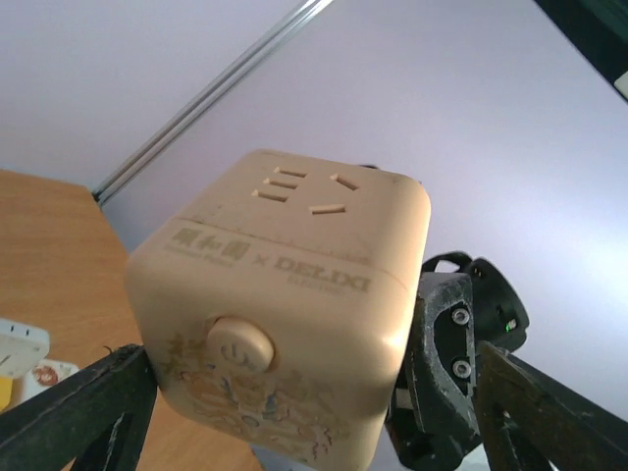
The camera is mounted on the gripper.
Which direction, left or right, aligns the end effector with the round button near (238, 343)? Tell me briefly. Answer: My answer: left.
